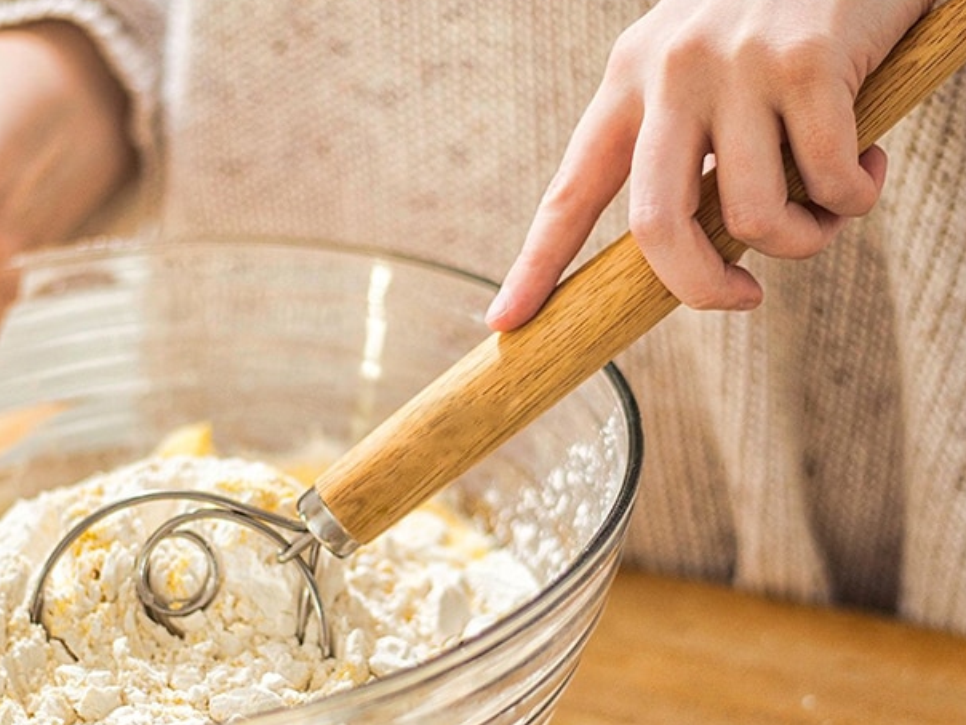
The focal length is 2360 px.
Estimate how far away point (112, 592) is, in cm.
63.8
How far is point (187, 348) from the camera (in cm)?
79.2
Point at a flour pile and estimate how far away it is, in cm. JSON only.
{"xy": [130, 653], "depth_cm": 63.0}
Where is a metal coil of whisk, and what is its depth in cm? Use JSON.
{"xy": [205, 554], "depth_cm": 64.2}
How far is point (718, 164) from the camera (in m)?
0.59
